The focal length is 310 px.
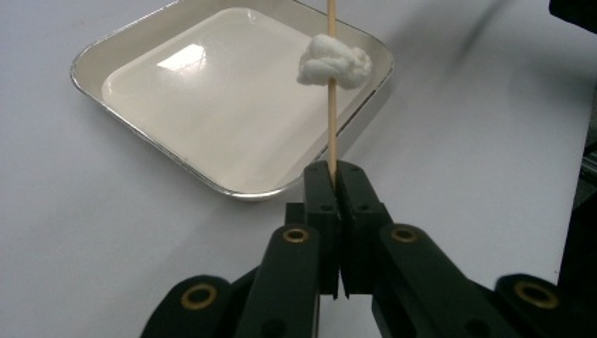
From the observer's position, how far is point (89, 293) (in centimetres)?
12.3

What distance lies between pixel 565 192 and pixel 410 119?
9.4 centimetres

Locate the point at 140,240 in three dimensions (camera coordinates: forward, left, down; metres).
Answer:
(0.137, 0.071, 0.032)

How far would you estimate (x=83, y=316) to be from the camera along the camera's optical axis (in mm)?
118

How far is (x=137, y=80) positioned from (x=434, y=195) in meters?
0.187

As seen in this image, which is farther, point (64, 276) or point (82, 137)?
point (82, 137)

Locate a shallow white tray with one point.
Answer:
(175, 90)

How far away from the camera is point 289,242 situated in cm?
6.8

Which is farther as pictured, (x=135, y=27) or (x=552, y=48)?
(x=552, y=48)

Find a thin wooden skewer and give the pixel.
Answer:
(331, 120)

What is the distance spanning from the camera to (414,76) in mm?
217

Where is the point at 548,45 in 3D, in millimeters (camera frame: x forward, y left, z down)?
(255, -210, -104)

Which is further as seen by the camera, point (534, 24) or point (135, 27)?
point (534, 24)

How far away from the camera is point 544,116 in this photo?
8.10 inches

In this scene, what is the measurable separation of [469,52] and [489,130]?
8.2cm

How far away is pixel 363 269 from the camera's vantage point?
76 millimetres

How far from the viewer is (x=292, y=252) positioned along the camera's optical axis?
0.213 feet

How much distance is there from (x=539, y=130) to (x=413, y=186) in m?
0.107

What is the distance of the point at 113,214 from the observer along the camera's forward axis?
142mm
